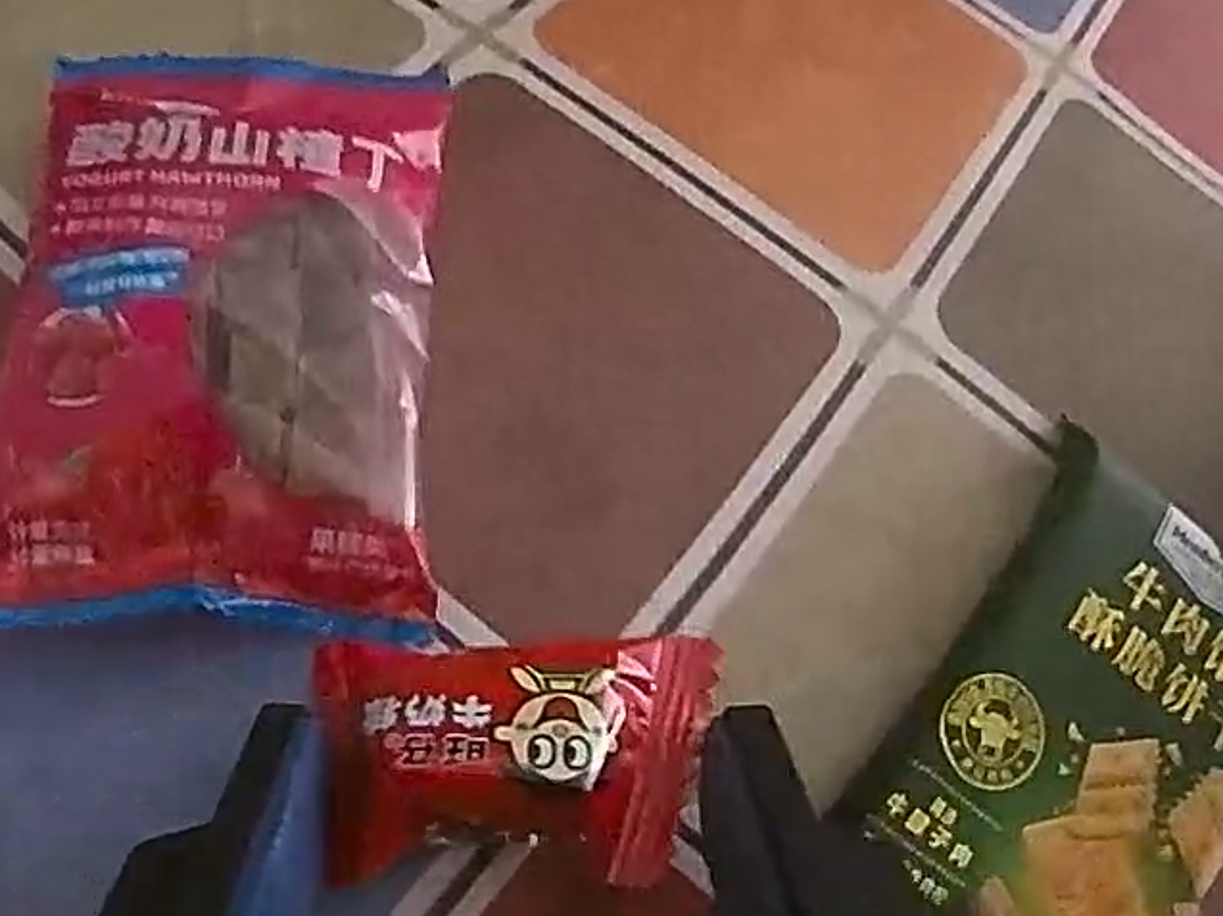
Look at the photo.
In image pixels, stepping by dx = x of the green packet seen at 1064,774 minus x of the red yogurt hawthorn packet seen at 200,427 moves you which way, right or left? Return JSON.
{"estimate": "right"}

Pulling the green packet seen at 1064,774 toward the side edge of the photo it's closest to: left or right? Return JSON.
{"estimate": "right"}

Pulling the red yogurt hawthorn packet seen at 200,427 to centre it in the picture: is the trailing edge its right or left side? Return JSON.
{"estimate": "left"}

